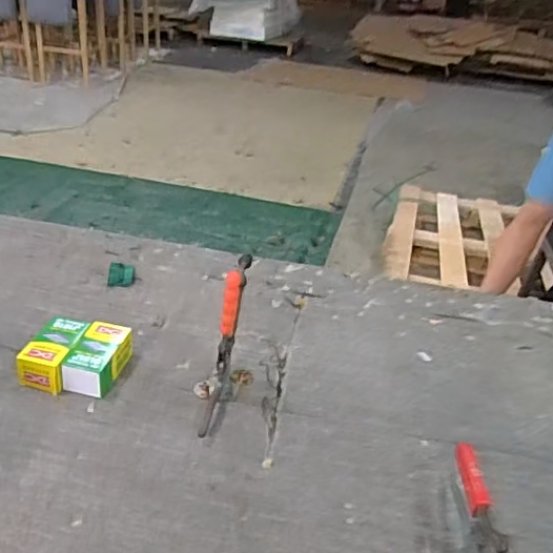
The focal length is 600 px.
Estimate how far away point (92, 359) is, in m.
0.893
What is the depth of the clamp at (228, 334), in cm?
84.0
